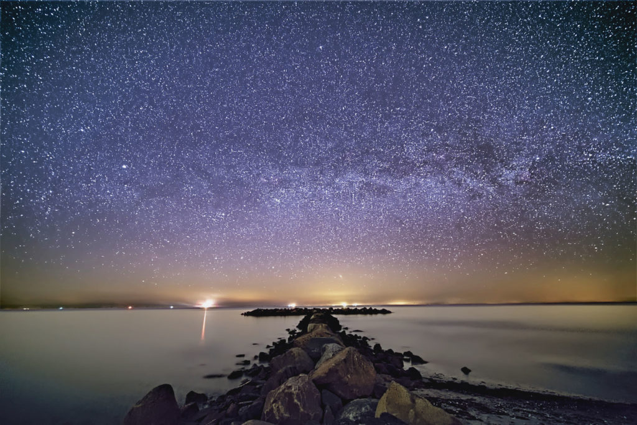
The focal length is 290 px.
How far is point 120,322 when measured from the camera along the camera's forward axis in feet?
184

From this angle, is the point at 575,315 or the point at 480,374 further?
the point at 575,315

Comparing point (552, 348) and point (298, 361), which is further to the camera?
point (552, 348)

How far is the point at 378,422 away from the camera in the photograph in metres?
5.98

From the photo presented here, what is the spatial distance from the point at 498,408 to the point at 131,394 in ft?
45.5

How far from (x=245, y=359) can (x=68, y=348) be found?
58.4 ft

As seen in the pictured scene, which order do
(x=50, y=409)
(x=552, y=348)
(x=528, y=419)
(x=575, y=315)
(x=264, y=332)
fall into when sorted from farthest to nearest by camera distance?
(x=575, y=315)
(x=264, y=332)
(x=552, y=348)
(x=50, y=409)
(x=528, y=419)

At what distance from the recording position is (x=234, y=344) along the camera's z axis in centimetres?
2541

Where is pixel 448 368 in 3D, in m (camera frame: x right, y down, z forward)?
(6.29, 7.53, 13.96)

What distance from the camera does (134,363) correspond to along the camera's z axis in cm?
1836

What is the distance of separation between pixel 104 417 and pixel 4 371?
13717mm

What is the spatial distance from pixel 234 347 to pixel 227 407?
53.7 ft

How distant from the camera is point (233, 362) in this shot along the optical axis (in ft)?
57.7

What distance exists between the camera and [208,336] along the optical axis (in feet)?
105

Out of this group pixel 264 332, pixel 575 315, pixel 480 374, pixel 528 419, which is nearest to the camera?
pixel 528 419

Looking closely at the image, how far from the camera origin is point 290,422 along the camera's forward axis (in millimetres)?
6473

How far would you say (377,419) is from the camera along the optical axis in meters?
6.12

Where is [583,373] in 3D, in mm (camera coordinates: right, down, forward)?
(13062, 7932, 14250)

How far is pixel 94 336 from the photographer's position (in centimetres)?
3219

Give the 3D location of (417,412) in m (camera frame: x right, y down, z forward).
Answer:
(2.09, 4.24, 6.13)

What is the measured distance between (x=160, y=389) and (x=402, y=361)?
11366mm

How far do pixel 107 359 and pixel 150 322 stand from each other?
44.5 meters

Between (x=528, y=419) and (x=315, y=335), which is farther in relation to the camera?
(x=315, y=335)
